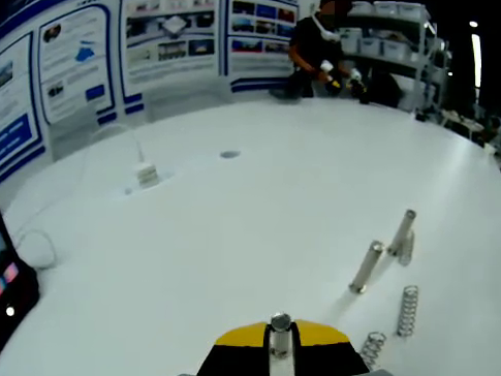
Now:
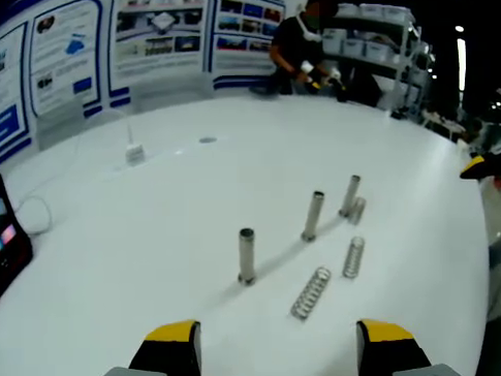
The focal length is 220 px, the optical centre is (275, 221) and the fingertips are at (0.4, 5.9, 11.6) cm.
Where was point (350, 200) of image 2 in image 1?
[401, 238]
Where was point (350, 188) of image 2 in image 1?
[403, 225]
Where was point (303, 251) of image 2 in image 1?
[352, 306]
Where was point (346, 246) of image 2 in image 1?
[398, 296]
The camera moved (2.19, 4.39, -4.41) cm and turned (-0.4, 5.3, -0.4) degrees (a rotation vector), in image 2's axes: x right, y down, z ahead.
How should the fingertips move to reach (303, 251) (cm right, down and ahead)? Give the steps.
Same point in image 1: (352, 306)
Lens distortion: too large to triangulate
Depth by eye ≈ 22.8 cm
Right of the camera = (x - centre x) × depth / focal length = (303 - 275) × 22.8 / 220 = 2.9 cm
Down from the camera = (y - centre y) × depth / focal length = (251 - 221) × 22.8 / 220 = 3.1 cm
Offset = (right, down, depth) - fingertips = (2.9, 3.1, 22.8) - (0.4, 5.9, 11.6) = (2.5, -2.8, 11.2) cm
If I closed now, would that point be between the fingertips? no
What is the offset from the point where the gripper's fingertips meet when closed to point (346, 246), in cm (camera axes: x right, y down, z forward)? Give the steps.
Same point in image 1: (398, 296)
Lens distortion: too large to triangulate
Depth by eye ≈ 23.9 cm
Right of the camera ≈ 8.1 cm
Down from the camera ≈ 2.8 cm
Offset = (right, down, depth) - fingertips = (8.1, 2.8, 23.9) - (0.4, 5.9, 11.6) = (7.7, -3.1, 12.3) cm
If I closed now, would that point be between the fingertips? no
